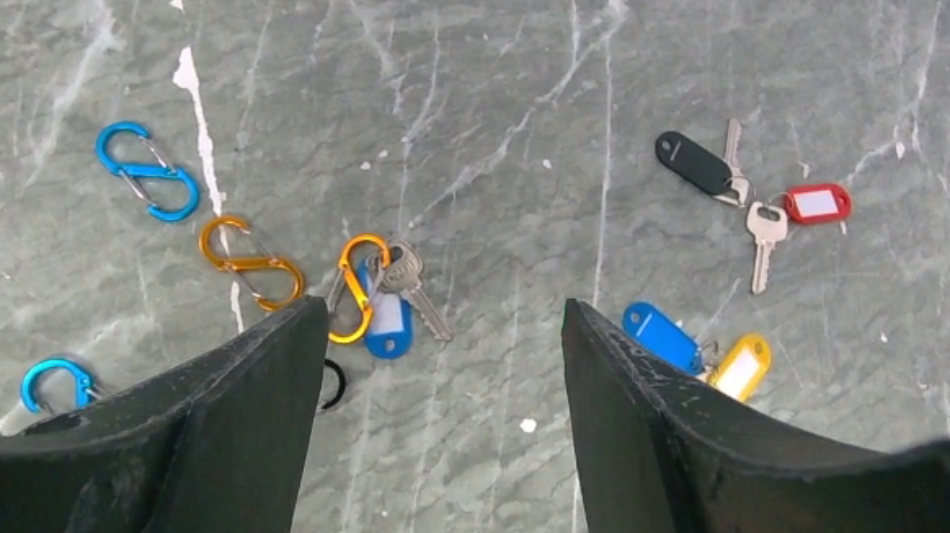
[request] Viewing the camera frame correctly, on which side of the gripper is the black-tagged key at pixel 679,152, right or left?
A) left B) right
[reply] B
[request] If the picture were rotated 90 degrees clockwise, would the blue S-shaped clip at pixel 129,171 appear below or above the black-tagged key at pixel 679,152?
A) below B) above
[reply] B
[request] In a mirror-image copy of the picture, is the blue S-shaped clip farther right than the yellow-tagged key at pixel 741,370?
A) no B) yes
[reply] B
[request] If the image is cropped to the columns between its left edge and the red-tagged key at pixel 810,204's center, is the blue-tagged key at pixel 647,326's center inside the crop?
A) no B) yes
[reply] B
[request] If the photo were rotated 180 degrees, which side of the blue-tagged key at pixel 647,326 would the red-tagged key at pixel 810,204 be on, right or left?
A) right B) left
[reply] B
